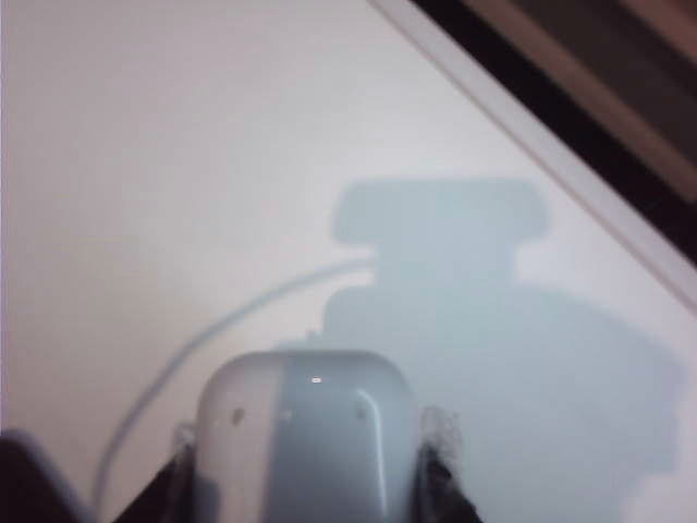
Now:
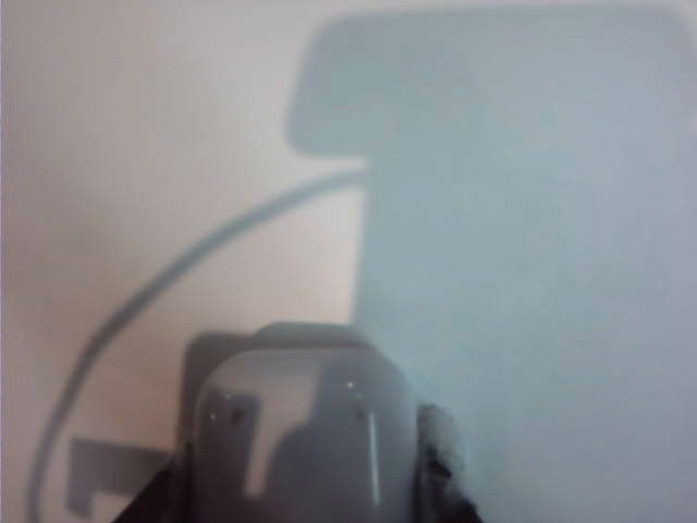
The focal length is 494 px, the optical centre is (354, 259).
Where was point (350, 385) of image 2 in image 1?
moved
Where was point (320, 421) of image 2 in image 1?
moved
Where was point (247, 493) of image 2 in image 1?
moved
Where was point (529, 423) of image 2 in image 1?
out of view
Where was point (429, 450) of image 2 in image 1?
on the gripper
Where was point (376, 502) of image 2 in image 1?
moved
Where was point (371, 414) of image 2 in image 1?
moved
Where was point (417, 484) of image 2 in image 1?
on the gripper
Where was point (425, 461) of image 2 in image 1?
on the gripper
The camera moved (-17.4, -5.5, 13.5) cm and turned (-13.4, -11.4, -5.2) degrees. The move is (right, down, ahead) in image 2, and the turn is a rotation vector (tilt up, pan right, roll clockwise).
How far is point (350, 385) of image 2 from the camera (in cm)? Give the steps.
Match in image 1: it moved, so can't triangulate
Depth ≈ 9.2 cm
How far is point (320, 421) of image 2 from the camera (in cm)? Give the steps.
Match in image 1: it moved, so can't triangulate
Depth ≈ 8.9 cm
